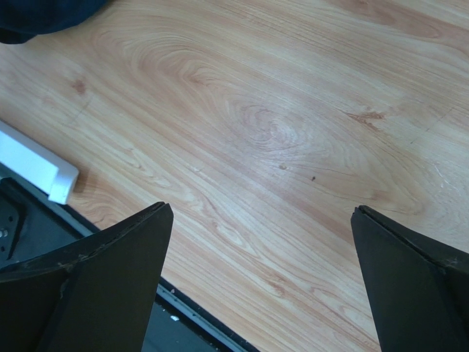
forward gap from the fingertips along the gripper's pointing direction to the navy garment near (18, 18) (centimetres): 21
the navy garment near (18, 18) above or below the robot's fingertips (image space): above
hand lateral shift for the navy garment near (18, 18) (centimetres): left by 22
